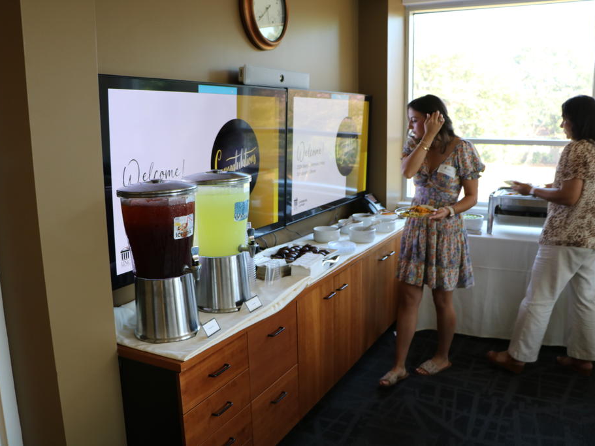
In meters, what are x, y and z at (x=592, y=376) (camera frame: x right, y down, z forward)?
(1.58, 0.82, 2.84)

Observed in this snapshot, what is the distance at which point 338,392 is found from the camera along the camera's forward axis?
2.66m

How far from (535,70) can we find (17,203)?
357 centimetres

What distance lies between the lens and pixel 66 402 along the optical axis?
143 cm

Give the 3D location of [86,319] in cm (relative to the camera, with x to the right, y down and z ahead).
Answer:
(-59, 27, 147)

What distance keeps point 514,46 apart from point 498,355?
2229mm

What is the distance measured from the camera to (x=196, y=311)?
1683mm

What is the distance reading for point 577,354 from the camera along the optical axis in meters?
2.85

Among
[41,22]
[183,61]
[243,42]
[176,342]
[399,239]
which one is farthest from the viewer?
[399,239]

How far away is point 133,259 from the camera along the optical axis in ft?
5.23

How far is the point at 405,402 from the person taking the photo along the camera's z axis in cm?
257

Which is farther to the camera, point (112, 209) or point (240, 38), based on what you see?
point (240, 38)

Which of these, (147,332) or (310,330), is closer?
(147,332)

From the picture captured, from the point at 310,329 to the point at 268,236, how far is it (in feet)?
2.25

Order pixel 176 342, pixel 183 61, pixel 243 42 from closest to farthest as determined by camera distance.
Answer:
pixel 176 342 → pixel 183 61 → pixel 243 42

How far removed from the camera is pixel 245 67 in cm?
233

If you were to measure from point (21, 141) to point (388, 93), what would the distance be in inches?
114

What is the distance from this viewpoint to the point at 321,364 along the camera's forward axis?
242 centimetres

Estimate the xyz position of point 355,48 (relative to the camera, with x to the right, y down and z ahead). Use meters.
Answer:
(0.41, -1.24, 3.77)

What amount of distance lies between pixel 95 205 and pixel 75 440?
2.15ft

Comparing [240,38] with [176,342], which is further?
[240,38]

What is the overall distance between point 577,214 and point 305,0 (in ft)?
6.09

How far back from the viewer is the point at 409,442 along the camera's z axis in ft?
7.41
